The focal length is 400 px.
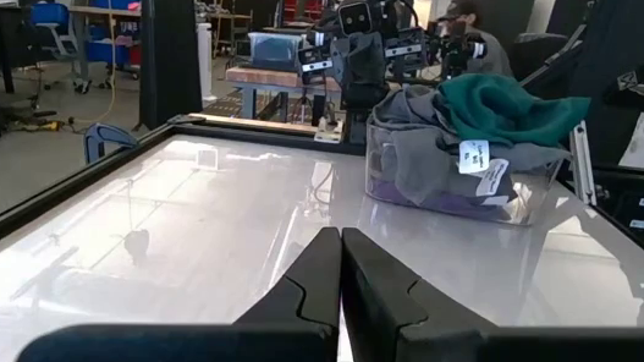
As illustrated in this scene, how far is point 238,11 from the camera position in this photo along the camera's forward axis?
4578 mm

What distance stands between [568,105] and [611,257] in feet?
0.642

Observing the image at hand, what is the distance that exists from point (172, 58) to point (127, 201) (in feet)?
10.723

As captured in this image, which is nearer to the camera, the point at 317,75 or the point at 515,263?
the point at 515,263

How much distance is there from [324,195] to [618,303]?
35.7 cm

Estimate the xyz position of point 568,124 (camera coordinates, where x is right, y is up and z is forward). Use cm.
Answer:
(31.2, 7.2, 51.0)

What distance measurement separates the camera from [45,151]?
2937mm

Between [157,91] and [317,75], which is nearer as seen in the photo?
[317,75]

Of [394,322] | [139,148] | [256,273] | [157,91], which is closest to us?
[394,322]

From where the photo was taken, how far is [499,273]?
43.2 centimetres

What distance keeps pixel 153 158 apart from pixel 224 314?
1.346ft

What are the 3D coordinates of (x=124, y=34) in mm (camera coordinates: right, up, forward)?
(-2312, 1703, 4490)

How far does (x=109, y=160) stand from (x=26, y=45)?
175.30 inches

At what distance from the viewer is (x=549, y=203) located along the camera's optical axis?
24.67 inches

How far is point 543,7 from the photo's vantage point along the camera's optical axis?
11.551 feet

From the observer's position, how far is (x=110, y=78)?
185.89 inches

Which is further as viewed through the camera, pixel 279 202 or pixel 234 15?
pixel 234 15

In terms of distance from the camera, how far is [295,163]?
2.266 ft

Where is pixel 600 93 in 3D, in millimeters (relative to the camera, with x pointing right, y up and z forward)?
(475, 149, 686)

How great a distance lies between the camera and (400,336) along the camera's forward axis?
0.061 meters

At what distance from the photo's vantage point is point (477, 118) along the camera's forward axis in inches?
19.36

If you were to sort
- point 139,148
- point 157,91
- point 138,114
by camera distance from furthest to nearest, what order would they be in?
point 138,114
point 157,91
point 139,148

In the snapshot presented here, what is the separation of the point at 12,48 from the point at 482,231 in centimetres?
477.8
